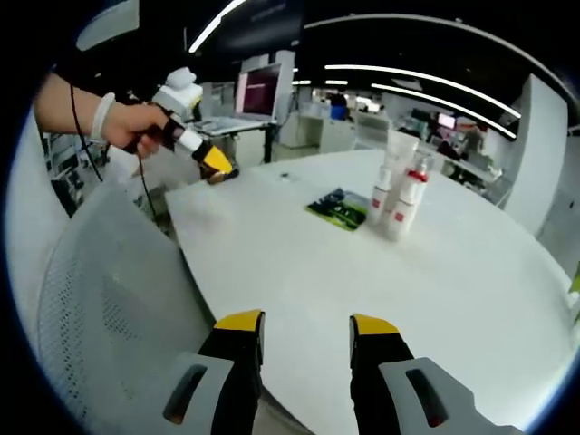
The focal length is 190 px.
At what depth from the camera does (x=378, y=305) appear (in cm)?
21.6

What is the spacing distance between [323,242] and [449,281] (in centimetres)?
23.6

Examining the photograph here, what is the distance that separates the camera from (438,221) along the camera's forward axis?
40.7 cm

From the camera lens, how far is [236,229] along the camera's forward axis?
32.0 centimetres

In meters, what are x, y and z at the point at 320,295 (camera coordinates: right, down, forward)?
(0.023, 0.086, 0.227)

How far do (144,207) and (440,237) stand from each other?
5.321 feet

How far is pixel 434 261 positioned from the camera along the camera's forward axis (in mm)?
287

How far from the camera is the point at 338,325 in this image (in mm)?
194

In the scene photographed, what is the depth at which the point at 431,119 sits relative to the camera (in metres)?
3.432

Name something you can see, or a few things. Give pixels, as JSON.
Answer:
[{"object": "grey mesh chair", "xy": [100, 298]}]

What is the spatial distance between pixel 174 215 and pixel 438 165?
96.28 inches

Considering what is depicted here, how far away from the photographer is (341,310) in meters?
0.212

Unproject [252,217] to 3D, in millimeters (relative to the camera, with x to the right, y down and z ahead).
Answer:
(-93, -19, 354)

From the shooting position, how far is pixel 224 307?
20.0cm

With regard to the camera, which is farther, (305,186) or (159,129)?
(305,186)

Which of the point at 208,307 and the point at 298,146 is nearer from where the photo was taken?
the point at 208,307

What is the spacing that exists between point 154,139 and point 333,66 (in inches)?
211.26

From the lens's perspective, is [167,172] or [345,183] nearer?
[345,183]
